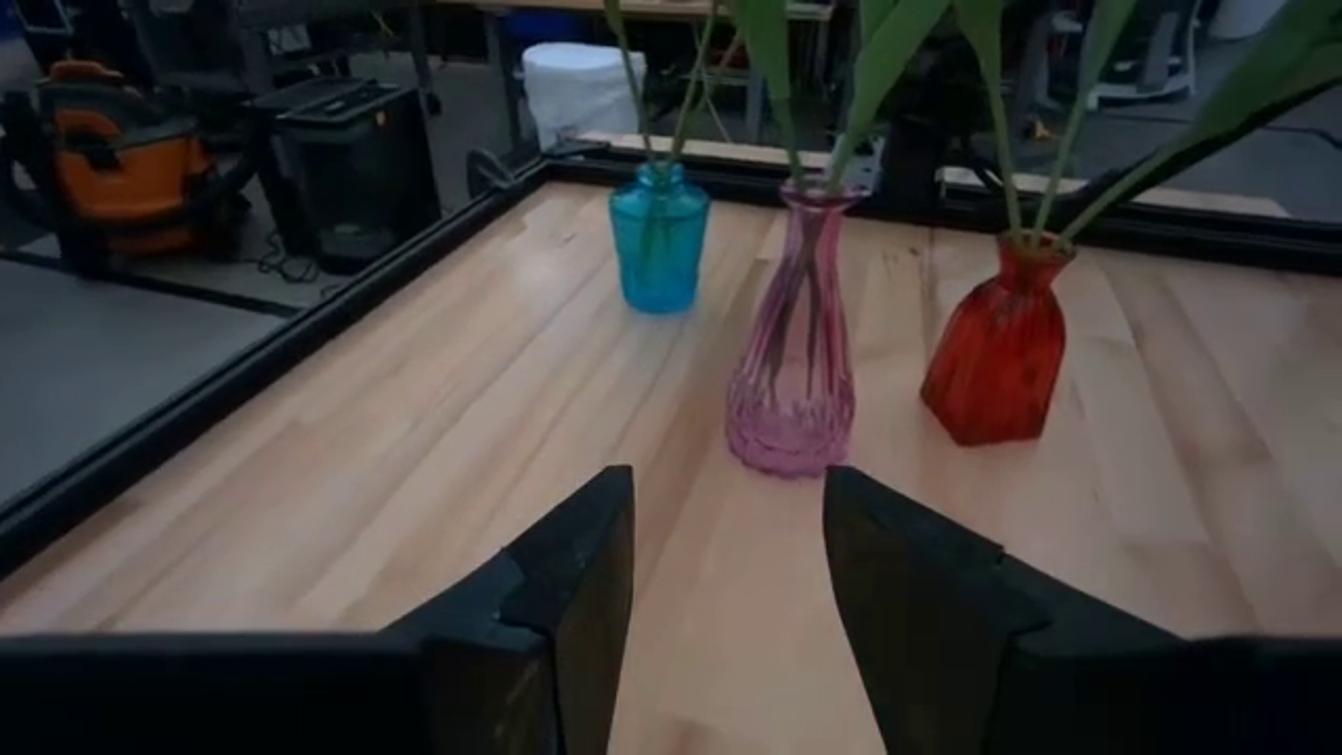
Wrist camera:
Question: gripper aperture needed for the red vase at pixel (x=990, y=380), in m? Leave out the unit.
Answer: 0.058

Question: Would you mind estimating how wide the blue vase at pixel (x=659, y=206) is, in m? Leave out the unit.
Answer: 0.062

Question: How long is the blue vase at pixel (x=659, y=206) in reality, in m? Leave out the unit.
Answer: 0.103

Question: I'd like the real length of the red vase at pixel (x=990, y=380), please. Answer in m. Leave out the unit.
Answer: 0.104

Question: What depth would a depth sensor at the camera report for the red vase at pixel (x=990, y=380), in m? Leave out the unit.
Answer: 0.351

